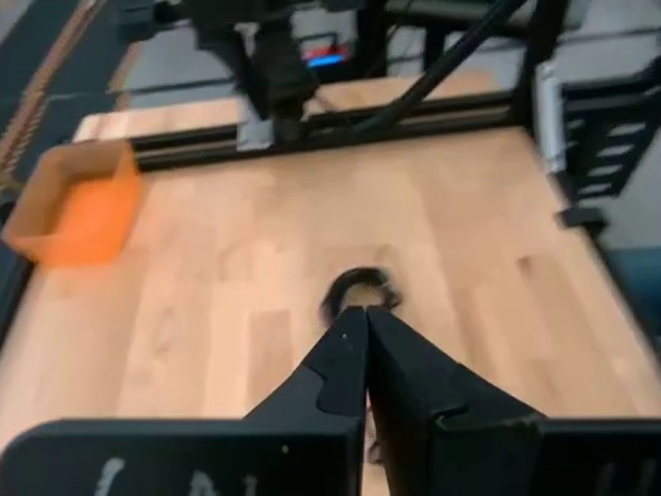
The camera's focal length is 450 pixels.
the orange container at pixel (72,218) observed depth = 649mm
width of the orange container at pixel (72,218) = 155mm
